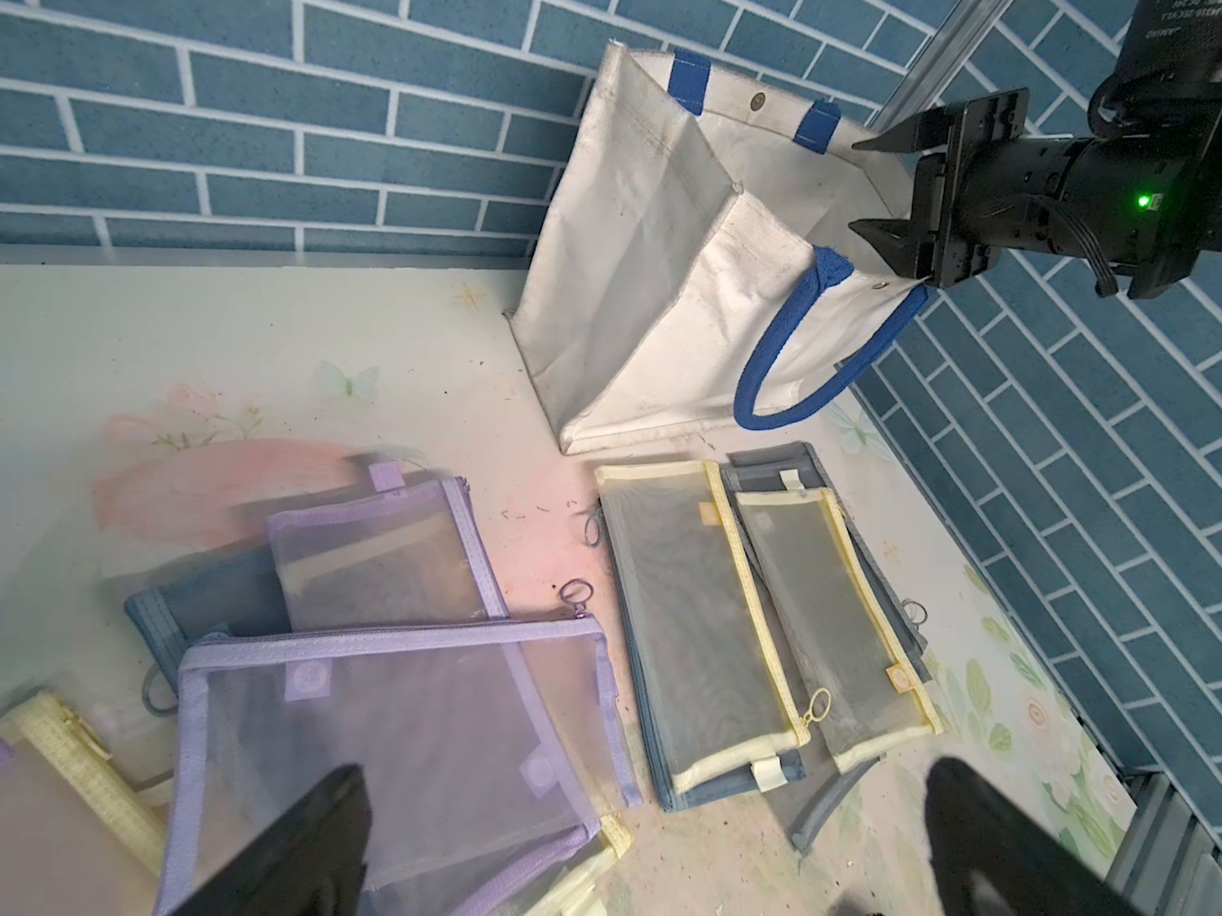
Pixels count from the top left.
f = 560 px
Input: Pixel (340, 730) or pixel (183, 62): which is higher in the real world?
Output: It's pixel (183, 62).
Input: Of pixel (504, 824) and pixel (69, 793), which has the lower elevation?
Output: It's pixel (69, 793).
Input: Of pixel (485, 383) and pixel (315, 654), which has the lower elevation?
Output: Pixel (485, 383) is lower.
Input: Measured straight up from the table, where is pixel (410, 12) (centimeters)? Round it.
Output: Its height is 18 cm.
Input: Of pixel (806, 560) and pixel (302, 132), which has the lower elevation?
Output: Pixel (806, 560) is lower.
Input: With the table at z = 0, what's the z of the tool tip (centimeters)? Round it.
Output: I'd estimate 28 cm.
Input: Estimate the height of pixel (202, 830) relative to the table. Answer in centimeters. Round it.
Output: Its height is 2 cm.
